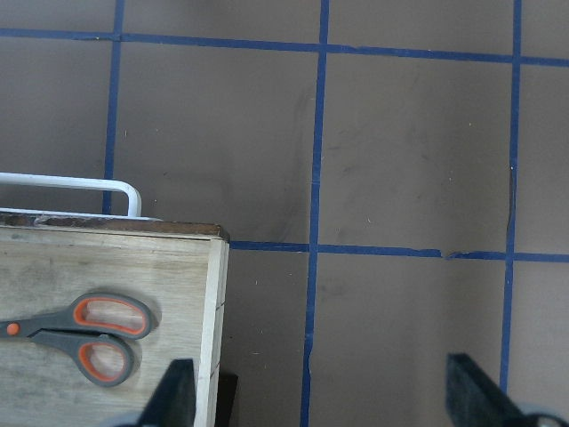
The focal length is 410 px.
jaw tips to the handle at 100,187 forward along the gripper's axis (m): 0.205
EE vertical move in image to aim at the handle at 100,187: up
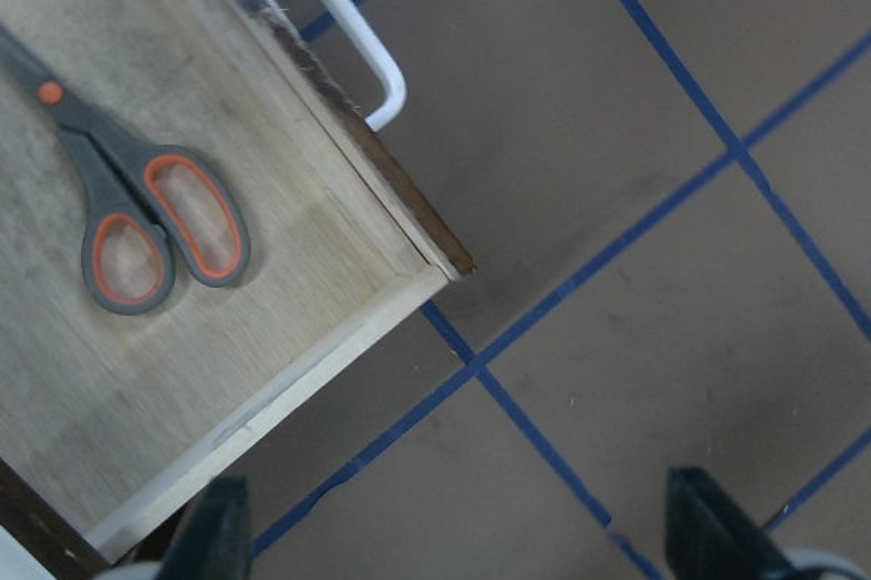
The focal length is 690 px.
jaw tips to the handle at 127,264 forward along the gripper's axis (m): 0.172
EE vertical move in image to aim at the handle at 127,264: up
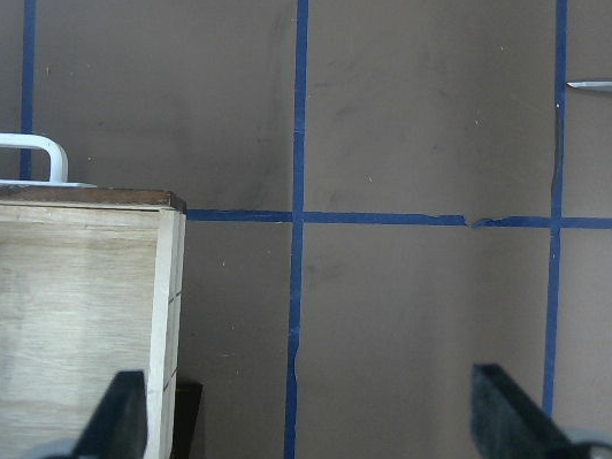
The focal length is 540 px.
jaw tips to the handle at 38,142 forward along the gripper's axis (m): 0.195
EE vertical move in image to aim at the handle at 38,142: up
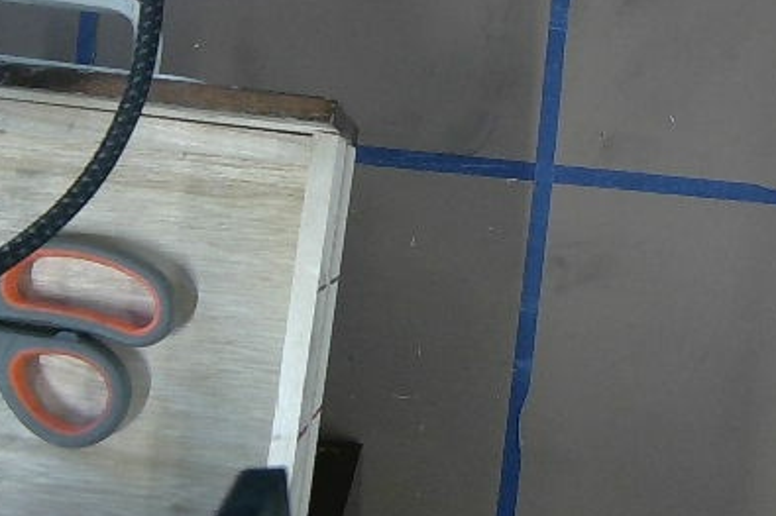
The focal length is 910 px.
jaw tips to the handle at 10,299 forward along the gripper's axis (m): 0.196
